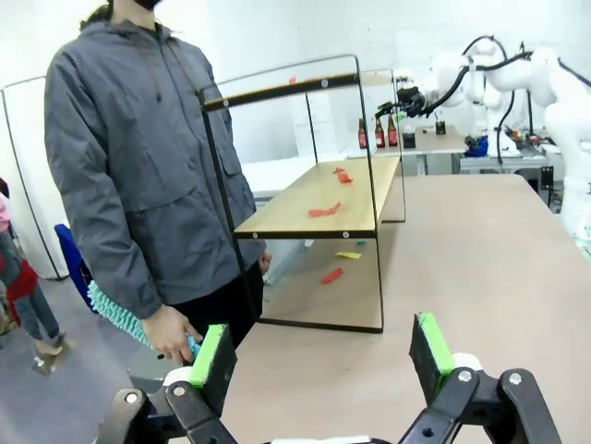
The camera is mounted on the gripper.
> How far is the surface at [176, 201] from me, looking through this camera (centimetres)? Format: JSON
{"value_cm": 61.5}
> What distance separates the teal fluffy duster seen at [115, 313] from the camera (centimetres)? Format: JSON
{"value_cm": 64.4}
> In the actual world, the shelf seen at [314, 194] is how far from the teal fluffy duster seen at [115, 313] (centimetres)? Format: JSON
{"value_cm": 49.7}
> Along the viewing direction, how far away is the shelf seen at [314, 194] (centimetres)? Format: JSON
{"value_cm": 55.8}
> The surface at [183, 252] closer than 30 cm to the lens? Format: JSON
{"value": false}
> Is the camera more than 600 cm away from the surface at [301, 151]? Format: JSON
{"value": false}
